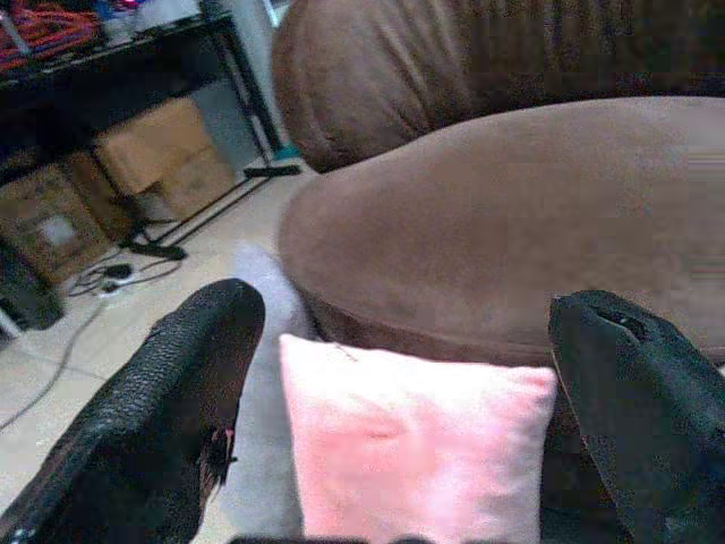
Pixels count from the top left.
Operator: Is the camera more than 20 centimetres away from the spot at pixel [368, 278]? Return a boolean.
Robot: true
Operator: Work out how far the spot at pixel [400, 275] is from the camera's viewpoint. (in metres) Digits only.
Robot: 0.452
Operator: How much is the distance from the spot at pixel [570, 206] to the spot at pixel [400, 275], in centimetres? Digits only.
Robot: 17.1
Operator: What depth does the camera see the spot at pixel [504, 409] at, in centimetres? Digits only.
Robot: 35.1
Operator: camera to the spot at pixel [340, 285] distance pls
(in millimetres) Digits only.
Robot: 500
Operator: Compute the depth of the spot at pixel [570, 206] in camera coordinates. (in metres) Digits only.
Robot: 0.428
